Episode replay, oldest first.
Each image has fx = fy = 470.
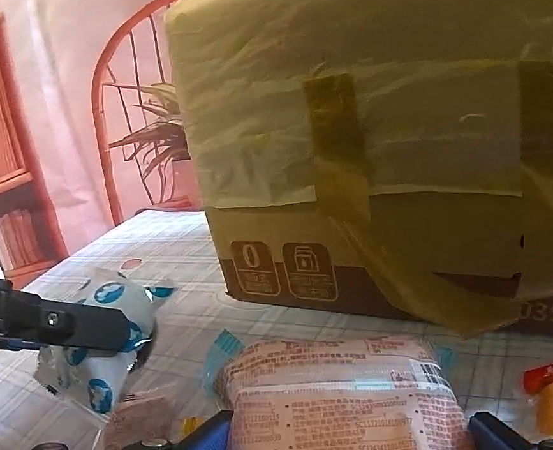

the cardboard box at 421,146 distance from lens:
228 millimetres
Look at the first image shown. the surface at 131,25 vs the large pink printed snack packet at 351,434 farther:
The surface at 131,25
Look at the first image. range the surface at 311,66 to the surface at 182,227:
361 millimetres
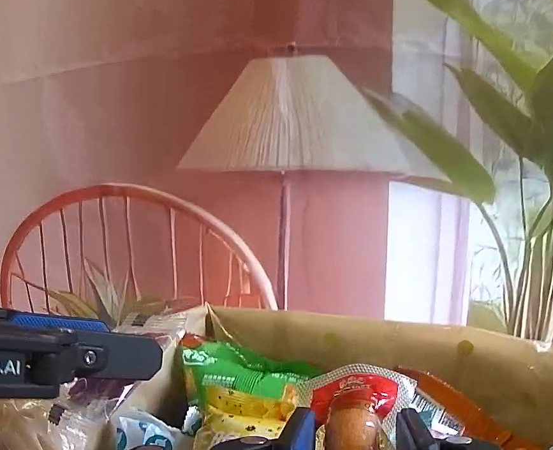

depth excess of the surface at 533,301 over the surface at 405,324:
163 millimetres
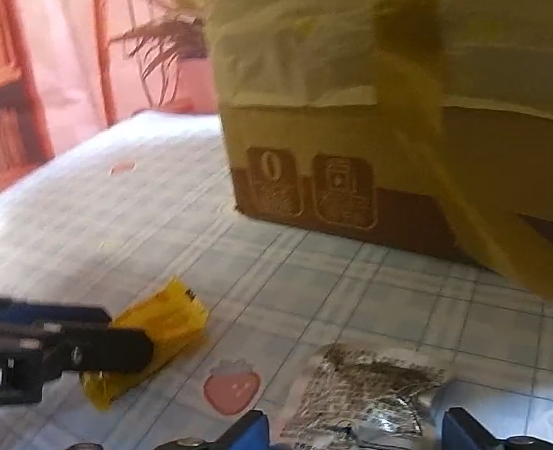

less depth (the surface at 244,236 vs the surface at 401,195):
The surface at 401,195
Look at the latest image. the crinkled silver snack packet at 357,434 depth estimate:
145 millimetres
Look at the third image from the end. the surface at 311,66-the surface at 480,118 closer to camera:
The surface at 480,118
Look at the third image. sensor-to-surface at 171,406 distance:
183 millimetres
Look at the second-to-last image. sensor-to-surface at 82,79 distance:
508 millimetres
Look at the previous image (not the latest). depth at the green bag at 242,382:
289 millimetres
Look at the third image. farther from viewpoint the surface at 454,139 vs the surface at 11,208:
The surface at 11,208
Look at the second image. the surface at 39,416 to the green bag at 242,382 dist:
139 millimetres
